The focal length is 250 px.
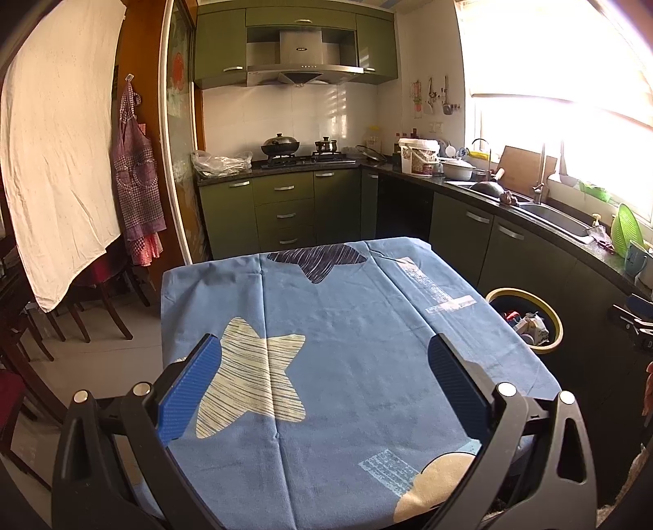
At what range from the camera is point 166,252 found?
48.67 inches

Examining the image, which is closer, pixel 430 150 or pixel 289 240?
pixel 430 150

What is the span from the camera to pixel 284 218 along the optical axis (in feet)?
6.35

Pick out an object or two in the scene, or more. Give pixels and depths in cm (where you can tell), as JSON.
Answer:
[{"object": "blue star-patterned tablecloth", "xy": [347, 326], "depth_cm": 40.4}, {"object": "hanging white sheet", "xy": [53, 135]}]

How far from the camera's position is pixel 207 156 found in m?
1.54

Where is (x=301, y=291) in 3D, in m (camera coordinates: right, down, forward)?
(-0.045, 0.048, 0.496)

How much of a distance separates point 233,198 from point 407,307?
64.86 inches

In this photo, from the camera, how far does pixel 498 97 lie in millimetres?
1046

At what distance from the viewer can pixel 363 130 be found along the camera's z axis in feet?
7.49

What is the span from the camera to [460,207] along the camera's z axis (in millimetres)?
1007

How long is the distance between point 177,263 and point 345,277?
115.2 cm

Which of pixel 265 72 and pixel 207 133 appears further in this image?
pixel 207 133

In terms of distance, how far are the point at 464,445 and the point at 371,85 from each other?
2.81 m

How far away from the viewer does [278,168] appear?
174.9cm

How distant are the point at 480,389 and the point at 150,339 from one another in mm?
1728

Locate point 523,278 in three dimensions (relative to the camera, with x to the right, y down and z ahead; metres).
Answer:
(0.753, 0.041, 0.729)

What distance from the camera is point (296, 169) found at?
1777 millimetres
